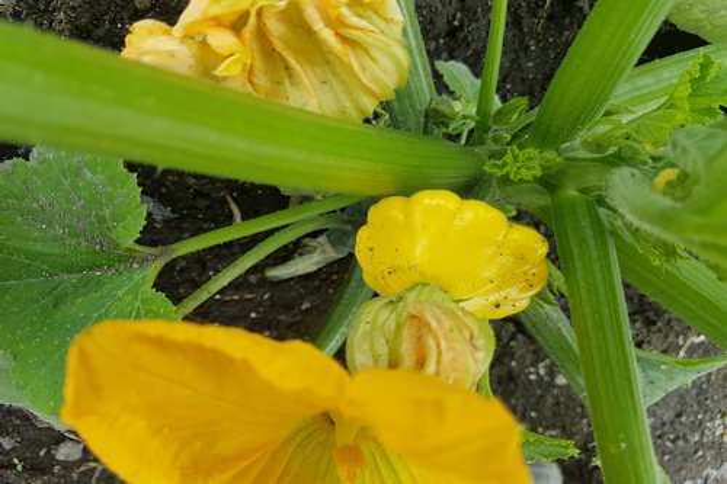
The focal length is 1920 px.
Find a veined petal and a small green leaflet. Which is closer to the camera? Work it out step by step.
Veined petal: pixel (438, 428), depth ≈ 57.4 cm
Small green leaflet: pixel (545, 448), depth ≈ 77.2 cm
Comparison: 57.4 < 77.2
Closer to the camera: veined petal
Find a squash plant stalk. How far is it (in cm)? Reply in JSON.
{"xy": [258, 226], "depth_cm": 77.6}
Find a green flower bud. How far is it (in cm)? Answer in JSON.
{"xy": [422, 337], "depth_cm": 67.2}
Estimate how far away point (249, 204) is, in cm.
92.7
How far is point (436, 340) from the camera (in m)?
0.670
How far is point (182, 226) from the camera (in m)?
0.924
